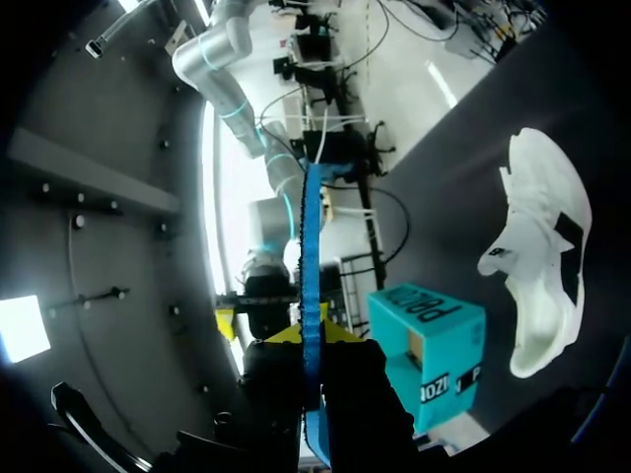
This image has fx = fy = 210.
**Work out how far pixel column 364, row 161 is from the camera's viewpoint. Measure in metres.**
2.288 metres

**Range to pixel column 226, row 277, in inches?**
125.3 inches

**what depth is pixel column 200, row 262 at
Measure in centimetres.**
286.6 centimetres

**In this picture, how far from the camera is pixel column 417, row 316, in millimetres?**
376 millimetres

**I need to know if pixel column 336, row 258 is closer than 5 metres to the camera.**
yes

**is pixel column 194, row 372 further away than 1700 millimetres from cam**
yes

